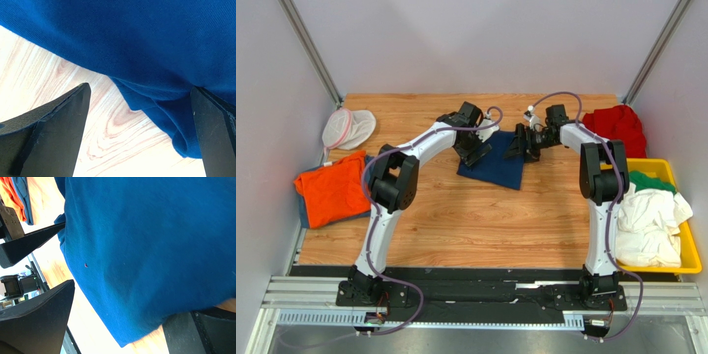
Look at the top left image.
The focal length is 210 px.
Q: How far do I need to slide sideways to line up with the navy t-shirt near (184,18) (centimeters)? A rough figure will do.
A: 3 to the right
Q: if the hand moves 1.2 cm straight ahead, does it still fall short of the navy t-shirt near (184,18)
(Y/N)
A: Y.
